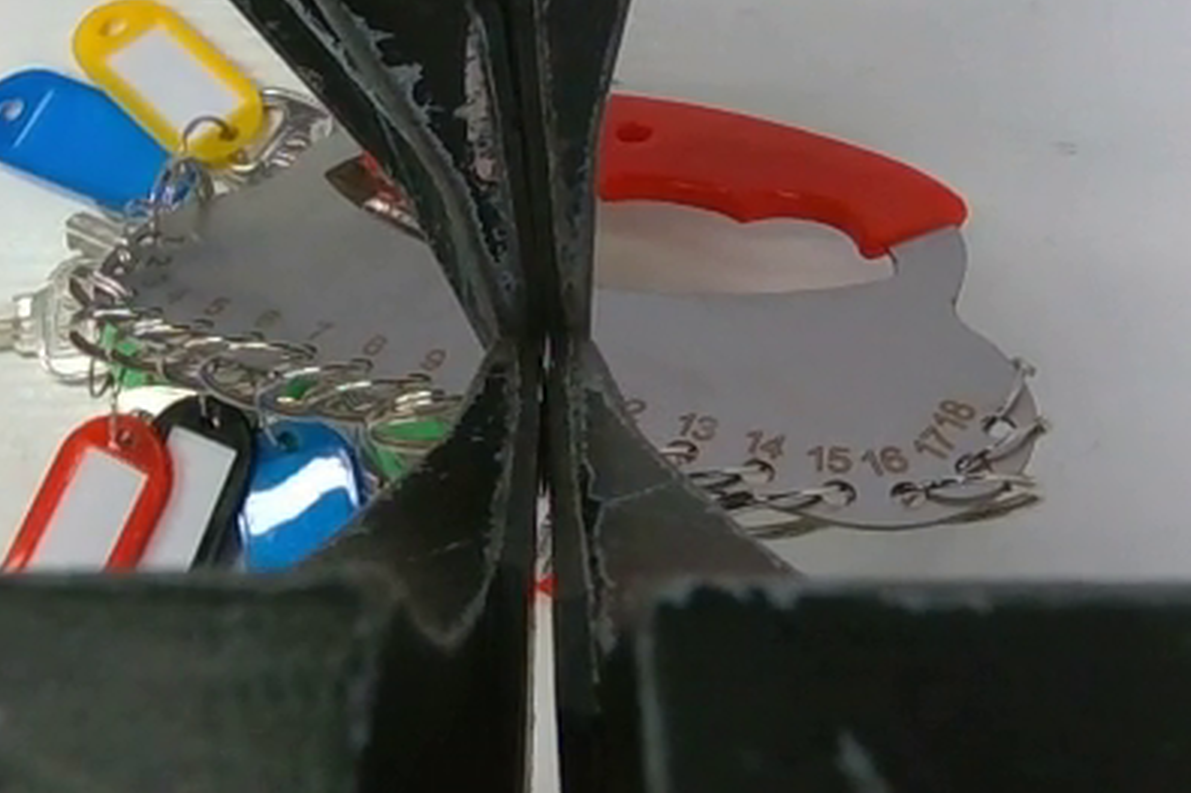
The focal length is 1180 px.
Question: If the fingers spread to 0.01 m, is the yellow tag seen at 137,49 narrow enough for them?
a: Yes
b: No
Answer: b: No

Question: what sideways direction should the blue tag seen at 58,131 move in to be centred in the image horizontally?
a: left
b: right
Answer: b: right

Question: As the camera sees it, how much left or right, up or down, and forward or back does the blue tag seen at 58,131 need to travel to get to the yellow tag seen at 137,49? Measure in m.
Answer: 0.012 m to the right, 0.018 m up and 0.010 m forward

